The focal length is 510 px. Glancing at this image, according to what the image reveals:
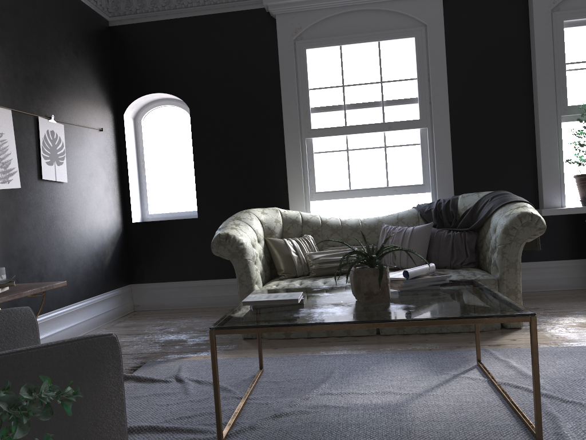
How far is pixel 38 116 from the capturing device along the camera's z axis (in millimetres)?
4588

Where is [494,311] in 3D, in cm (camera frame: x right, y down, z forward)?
(90, 36, 227)

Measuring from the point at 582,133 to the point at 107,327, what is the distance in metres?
5.49

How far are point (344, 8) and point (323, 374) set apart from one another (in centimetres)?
416

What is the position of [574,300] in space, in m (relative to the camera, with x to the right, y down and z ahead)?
(2.79, 0.70, 5.04)

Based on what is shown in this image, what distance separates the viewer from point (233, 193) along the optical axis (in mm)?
6041

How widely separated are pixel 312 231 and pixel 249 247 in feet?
3.23

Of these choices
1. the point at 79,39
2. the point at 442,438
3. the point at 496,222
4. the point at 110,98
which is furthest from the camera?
the point at 110,98

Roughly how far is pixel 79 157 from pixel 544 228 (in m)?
4.46

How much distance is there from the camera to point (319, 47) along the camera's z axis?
5.75m

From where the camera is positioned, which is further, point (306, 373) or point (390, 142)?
point (390, 142)

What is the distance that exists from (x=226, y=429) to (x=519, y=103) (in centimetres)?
484

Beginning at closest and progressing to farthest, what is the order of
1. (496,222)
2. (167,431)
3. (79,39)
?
(167,431) < (496,222) < (79,39)

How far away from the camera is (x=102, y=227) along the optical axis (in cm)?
565

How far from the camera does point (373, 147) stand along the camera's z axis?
579cm

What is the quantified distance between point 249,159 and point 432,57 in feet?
7.70

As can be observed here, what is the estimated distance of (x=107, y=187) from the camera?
582 centimetres

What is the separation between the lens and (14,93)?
14.1 feet

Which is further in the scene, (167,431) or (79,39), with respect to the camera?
(79,39)

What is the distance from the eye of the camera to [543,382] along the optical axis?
287 centimetres

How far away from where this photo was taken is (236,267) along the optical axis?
4.38m

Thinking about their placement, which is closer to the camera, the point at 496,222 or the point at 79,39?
the point at 496,222

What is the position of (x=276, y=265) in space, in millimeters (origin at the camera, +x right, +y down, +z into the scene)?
(-162, 339, 4873)
